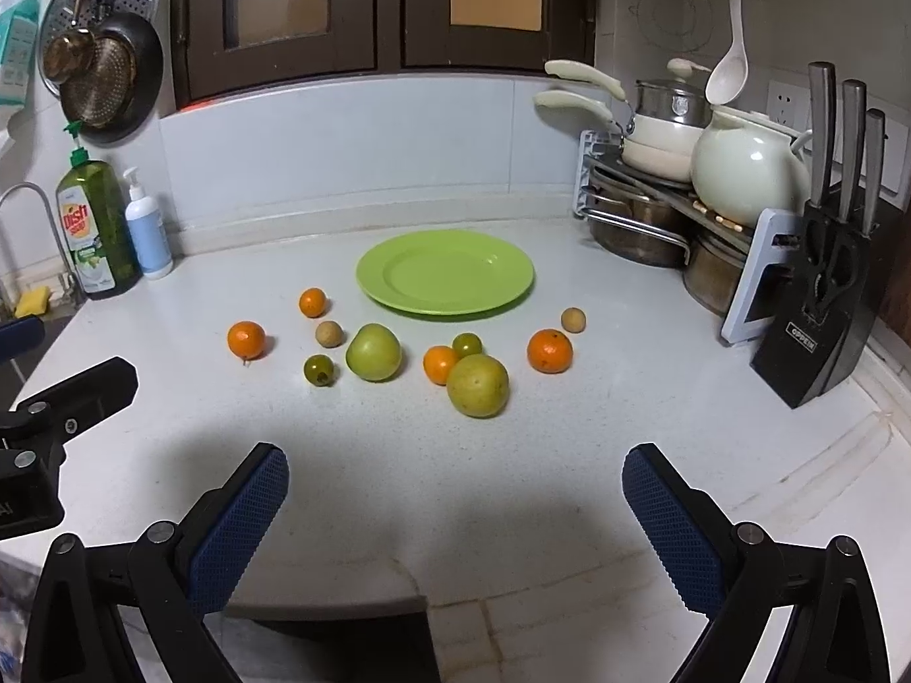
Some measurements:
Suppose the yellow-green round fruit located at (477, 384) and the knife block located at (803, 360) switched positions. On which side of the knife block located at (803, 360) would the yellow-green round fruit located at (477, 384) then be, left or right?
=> Right.
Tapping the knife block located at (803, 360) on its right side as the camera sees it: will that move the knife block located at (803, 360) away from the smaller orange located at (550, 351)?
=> No.
